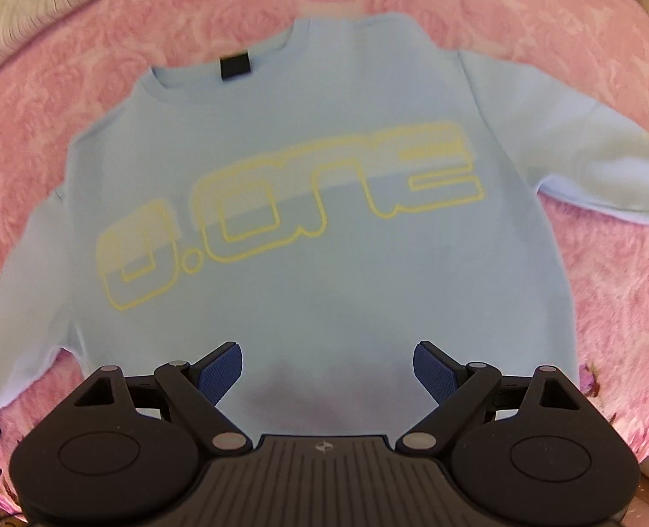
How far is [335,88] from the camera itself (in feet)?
0.810

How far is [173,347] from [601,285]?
372mm

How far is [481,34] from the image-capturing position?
256 mm

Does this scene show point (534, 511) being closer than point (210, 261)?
Yes

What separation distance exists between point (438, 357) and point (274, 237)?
6.04 inches

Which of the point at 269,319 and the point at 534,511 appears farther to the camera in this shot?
the point at 269,319

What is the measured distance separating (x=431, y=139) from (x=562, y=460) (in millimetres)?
238

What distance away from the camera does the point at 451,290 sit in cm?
21.1

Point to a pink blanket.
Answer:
(619,293)

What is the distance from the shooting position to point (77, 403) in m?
0.059

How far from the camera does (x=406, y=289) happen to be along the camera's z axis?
214mm

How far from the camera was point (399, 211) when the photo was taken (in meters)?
0.224

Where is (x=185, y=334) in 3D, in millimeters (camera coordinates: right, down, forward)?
(-104, 53, 220)

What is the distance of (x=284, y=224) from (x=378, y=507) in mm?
204

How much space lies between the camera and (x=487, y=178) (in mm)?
222

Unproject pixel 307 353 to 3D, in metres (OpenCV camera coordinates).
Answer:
(-0.012, 0.061, 0.212)

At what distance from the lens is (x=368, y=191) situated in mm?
229

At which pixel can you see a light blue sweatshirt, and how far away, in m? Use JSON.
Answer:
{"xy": [310, 224], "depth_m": 0.228}

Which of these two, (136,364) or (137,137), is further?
(137,137)
